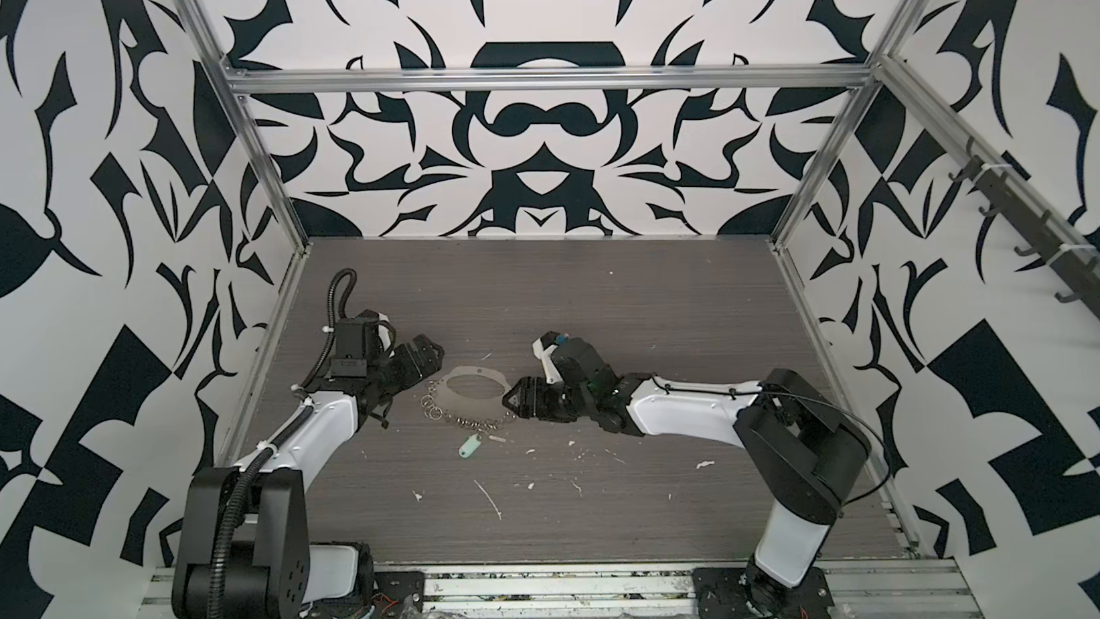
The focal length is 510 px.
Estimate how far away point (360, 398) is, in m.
0.660
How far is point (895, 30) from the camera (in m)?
0.873
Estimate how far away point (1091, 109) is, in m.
0.602
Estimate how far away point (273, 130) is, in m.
1.049
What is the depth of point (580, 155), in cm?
109.9
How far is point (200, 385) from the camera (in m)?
0.902
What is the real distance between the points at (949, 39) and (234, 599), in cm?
118.5
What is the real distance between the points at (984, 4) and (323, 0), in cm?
104.0
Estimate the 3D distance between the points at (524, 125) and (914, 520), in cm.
100.5
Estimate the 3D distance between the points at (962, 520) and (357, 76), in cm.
124.4
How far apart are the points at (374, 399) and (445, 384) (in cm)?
29.0
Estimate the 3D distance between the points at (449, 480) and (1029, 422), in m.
0.833
